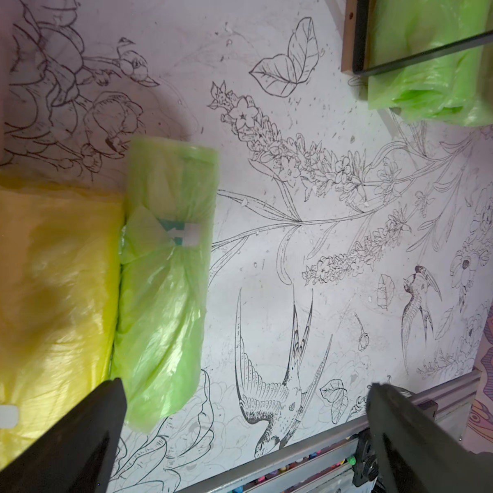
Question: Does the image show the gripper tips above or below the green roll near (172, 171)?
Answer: below

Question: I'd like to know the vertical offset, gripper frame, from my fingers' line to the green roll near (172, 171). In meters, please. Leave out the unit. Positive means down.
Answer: -0.06

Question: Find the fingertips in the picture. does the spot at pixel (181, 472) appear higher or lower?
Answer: lower

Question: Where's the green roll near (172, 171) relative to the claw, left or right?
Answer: left

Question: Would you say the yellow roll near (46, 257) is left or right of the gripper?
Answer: left

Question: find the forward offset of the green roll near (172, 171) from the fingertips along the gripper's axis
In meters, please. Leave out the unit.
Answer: 0.06

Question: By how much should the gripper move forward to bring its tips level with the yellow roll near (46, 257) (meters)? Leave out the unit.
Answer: 0.03

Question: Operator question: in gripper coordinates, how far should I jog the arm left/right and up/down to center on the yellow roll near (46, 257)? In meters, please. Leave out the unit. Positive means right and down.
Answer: [-0.08, -0.04]

